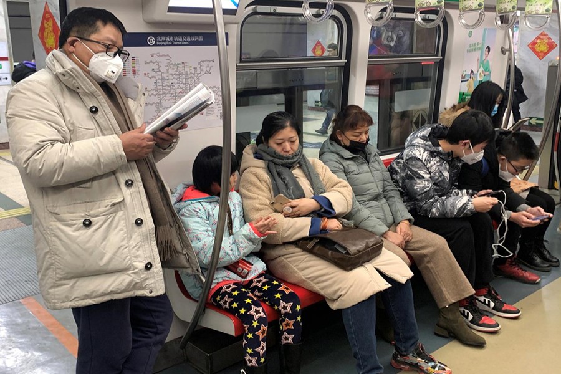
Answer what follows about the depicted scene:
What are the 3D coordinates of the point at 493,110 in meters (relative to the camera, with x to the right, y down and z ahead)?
(1.71, -0.62, 4.21)

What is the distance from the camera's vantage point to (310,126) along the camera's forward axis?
4043 millimetres

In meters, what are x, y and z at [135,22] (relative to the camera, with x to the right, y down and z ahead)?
(-0.71, -0.81, 2.57)

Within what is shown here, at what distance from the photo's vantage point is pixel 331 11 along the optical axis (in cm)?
325

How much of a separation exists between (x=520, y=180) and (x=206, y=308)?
9.51 feet

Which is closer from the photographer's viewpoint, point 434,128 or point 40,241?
point 40,241

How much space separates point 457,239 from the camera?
325cm

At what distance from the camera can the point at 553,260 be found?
4.19 metres

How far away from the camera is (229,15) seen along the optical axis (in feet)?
9.04

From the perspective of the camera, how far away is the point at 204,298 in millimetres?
2365

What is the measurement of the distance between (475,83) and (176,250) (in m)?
4.14

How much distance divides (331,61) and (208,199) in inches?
70.3

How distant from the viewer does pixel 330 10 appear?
3238 millimetres

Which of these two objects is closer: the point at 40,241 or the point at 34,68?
the point at 40,241

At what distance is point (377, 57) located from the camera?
4.30m

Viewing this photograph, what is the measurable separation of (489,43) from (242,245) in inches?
155

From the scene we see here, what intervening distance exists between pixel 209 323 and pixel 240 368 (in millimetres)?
439

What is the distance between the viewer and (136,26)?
8.47 ft

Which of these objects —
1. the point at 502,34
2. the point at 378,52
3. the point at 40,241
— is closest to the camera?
the point at 40,241

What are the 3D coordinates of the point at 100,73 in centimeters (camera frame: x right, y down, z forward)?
(-63, -40, 183)

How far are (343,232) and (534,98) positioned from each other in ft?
24.5

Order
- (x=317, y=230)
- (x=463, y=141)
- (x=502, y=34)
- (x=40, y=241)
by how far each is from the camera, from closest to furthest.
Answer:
1. (x=40, y=241)
2. (x=317, y=230)
3. (x=463, y=141)
4. (x=502, y=34)

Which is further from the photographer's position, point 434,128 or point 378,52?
point 378,52
